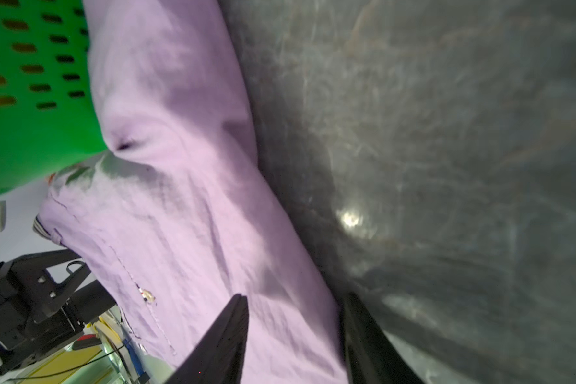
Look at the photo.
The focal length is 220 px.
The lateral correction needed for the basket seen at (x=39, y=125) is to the left.
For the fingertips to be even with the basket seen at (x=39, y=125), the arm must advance 3.7 cm.
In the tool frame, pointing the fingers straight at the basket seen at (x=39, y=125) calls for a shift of 11.6 cm to the left and 6.7 cm up.
